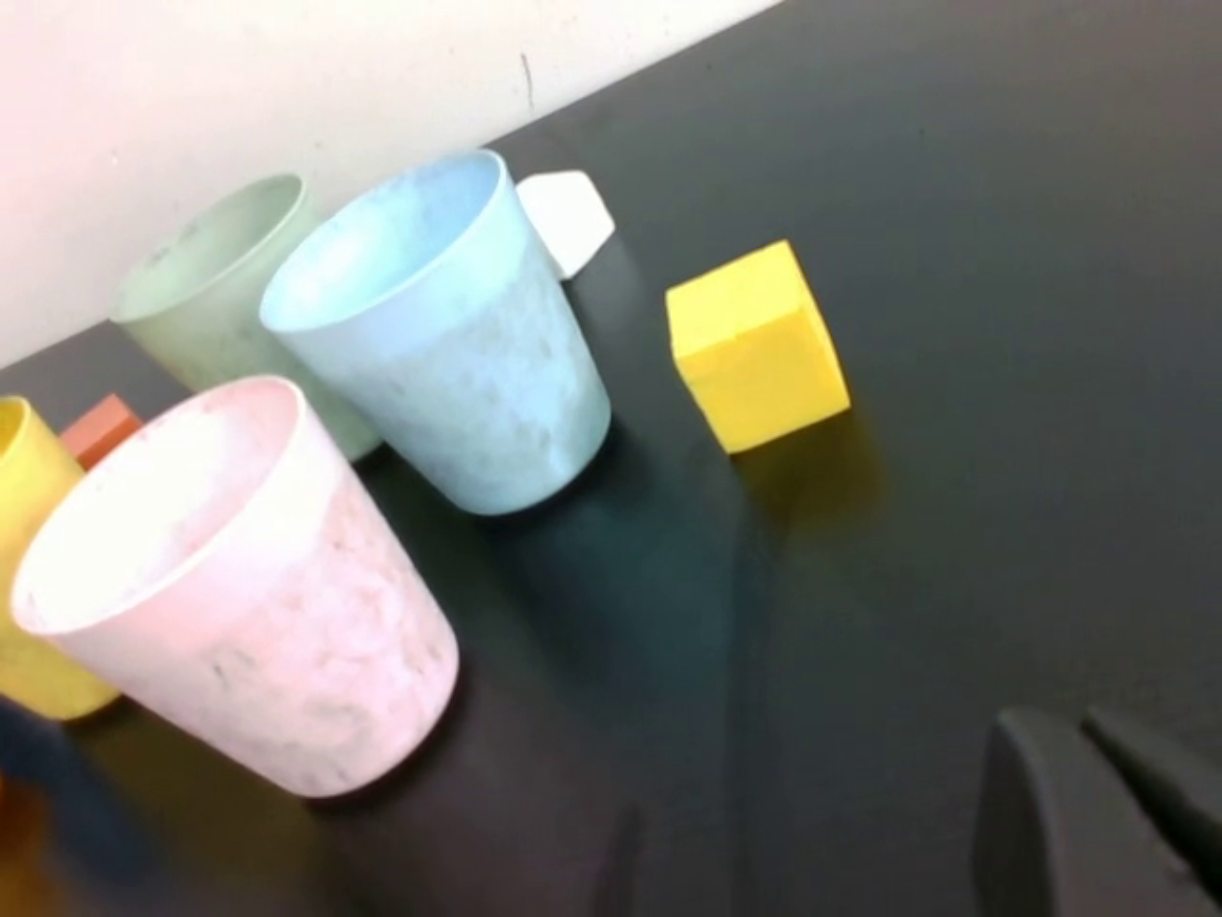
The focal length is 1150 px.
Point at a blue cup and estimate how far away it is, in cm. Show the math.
Pixel: (449, 346)
Edge pixels: (349, 400), (562, 291)
Apparent size = √((562 − 349)² + (400 − 291)²) = 239 px
Actual size ≈ 6.6 cm
Depth = focal length × actual size / apparent size = 1150 × 6.6 / 239 = 31.8 cm
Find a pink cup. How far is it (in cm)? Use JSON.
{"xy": [251, 574], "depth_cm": 24.1}
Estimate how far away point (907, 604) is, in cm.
22.6
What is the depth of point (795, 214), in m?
0.364
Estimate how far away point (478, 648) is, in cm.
29.0
